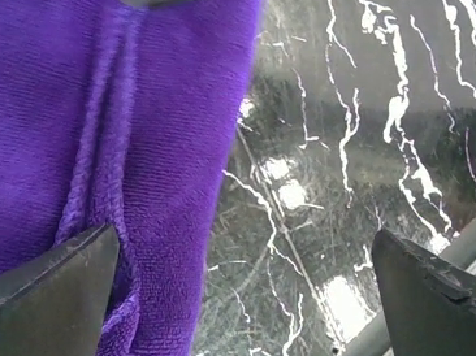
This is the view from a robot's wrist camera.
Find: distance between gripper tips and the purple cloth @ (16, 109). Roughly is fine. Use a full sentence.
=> Distance from the claw tips to the purple cloth @ (16, 109) is estimated at 8 cm.
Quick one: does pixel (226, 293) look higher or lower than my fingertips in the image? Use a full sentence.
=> In the image, pixel (226, 293) appears lower than the fingertips.
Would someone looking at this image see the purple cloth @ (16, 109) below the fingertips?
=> No.
